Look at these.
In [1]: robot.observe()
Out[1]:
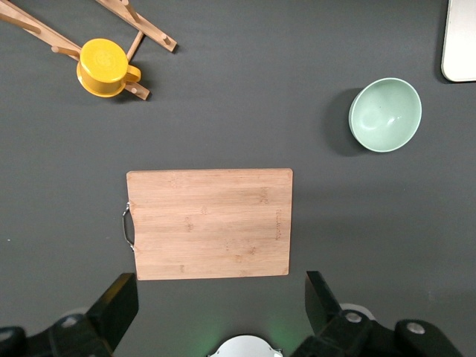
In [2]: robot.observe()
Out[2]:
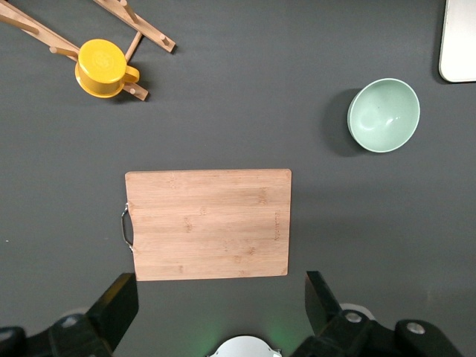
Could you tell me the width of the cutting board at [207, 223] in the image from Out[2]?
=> about 32.9 centimeters
